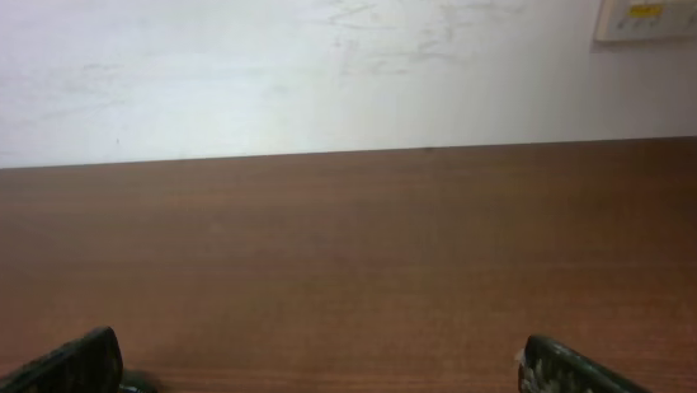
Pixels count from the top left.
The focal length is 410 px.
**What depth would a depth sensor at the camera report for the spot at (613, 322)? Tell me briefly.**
The depth of the spot at (613, 322) is 32.3 cm.

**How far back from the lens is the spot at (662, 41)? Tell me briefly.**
The spot at (662, 41) lies at roughly 56.8 cm from the camera.

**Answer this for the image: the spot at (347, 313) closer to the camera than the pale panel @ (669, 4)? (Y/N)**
Y

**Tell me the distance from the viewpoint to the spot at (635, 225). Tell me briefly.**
The spot at (635, 225) appears at a camera distance of 43.5 cm.

